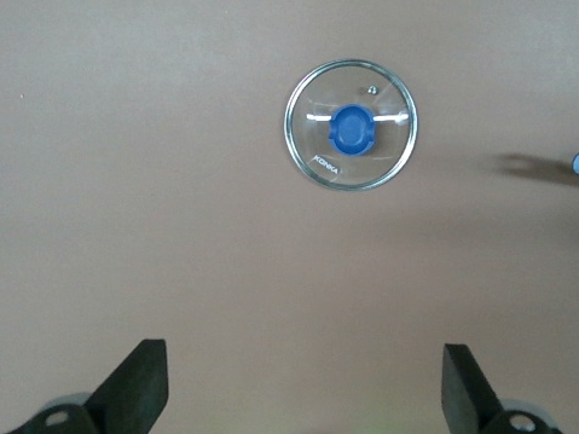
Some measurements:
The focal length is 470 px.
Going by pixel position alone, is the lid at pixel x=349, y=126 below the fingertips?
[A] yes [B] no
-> [B] no
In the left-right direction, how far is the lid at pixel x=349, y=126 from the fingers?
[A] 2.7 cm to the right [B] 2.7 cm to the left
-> [A] 2.7 cm to the right
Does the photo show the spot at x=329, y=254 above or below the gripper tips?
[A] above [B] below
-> [A] above
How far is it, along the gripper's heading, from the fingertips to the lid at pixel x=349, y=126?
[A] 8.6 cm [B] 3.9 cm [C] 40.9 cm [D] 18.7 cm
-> [C] 40.9 cm
